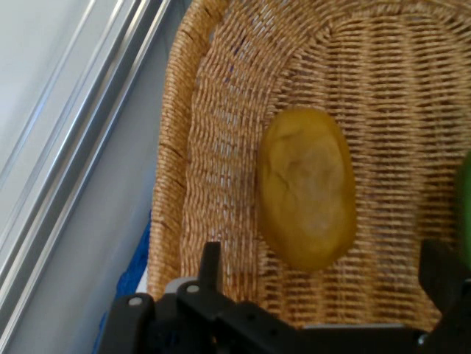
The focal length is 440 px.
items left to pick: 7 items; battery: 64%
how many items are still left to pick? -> 7 items
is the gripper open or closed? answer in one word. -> open
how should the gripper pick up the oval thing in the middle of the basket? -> grip gently across its narrow sides
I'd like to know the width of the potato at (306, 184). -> About 5.3 centimeters, judging by the image.
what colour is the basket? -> light brown
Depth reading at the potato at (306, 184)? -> It's 23.6 centimeters away.
